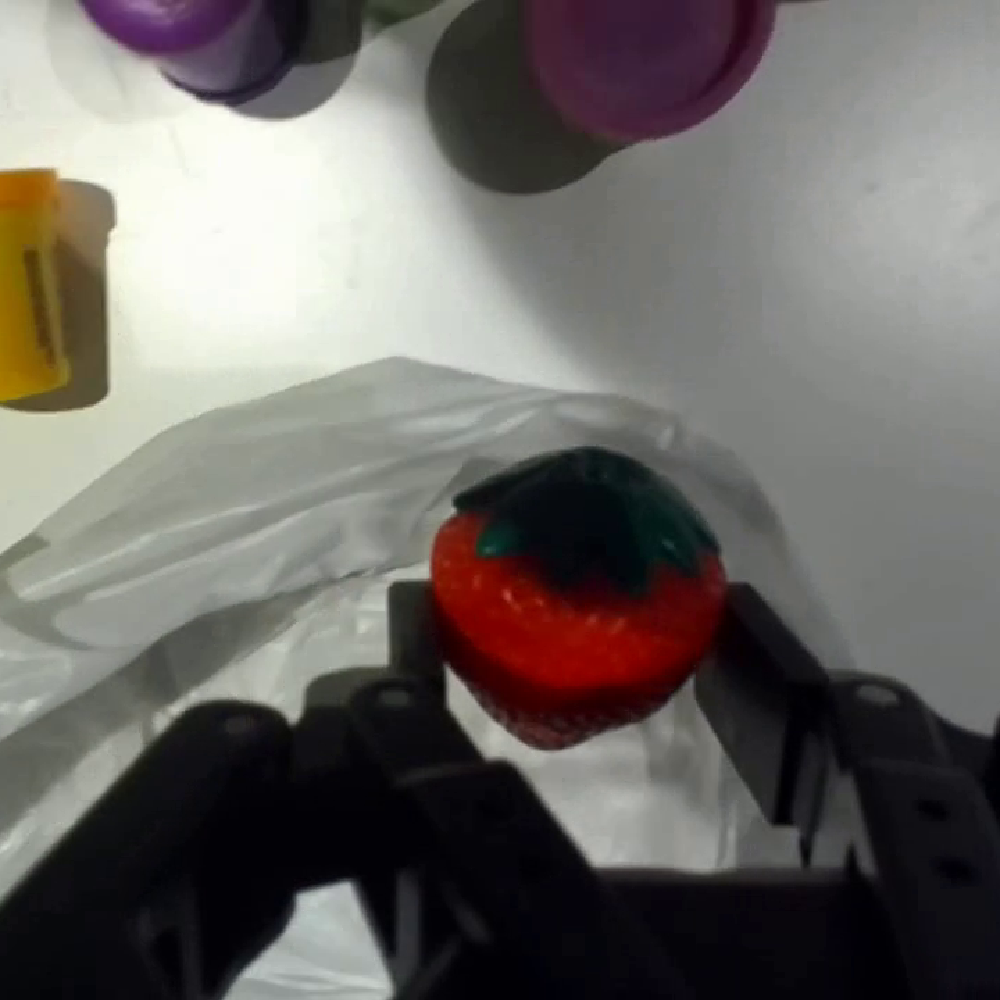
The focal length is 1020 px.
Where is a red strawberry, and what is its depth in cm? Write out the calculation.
Pixel: (577, 610)
Endpoints: (529, 459), (628, 724)
Span in pixels = sqrt((628 - 529)**2 + (724 - 459)**2) = 283 px
Actual span ~ 4.6 cm
Distance = focal length * actual span / span in pixels = 1020 * 4.6 / 283 = 16.6 cm
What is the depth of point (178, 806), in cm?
10.3
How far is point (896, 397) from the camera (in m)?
0.270
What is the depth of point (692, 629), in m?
0.154
